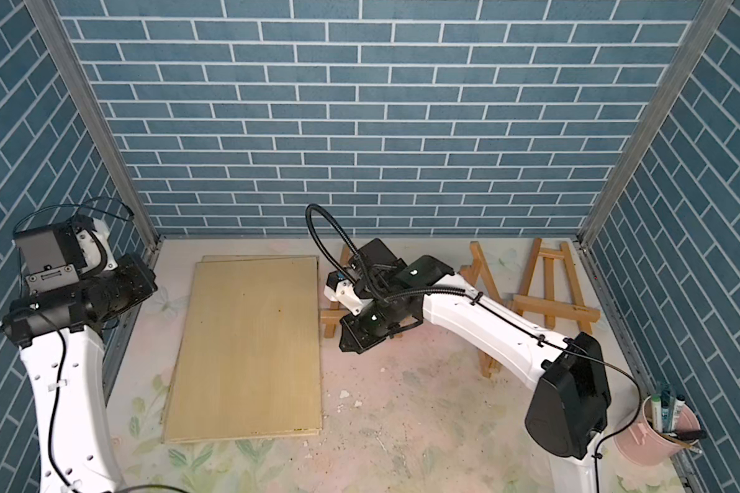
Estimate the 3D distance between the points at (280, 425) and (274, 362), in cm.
14.2
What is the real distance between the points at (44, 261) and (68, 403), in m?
0.184
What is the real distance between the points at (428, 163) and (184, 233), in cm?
68.8
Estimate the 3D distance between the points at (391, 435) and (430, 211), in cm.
59.1
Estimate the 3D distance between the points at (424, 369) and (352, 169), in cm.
49.7
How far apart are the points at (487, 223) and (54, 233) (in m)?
1.008
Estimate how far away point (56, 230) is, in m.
0.536
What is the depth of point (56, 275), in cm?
52.2
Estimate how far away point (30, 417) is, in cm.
79.5
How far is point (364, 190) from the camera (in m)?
1.154
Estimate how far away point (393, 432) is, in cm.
90.0
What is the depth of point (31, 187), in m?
0.802
